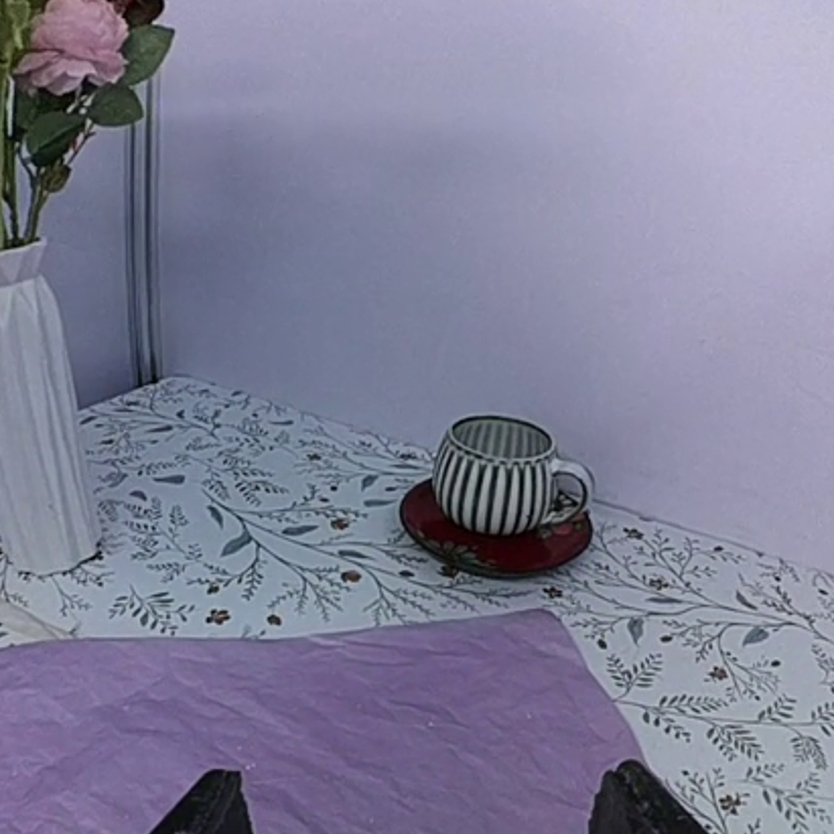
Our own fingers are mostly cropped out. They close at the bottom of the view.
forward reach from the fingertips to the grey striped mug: 39.3 centimeters.
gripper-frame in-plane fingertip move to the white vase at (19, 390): Left 25.9 centimeters, down 5.1 centimeters.
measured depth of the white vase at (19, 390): 40.5 centimeters.
